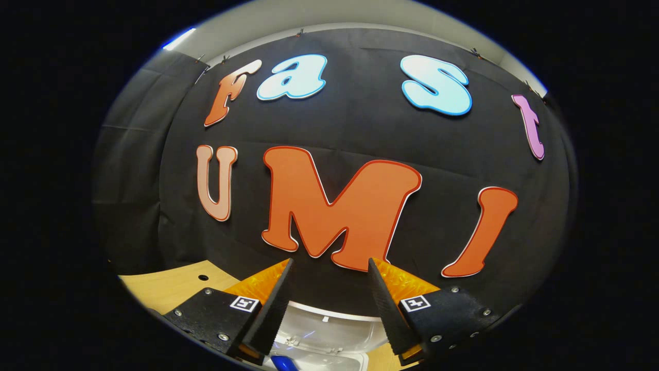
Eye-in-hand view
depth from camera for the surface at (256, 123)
37.8 cm
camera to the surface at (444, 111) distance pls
24.5 cm
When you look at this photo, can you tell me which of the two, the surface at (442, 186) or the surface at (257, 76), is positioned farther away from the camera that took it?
the surface at (257, 76)
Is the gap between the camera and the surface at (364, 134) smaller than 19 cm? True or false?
false
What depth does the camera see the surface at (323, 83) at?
31.2 cm
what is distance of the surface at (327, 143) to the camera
32.9 cm
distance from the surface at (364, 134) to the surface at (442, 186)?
19.9 cm
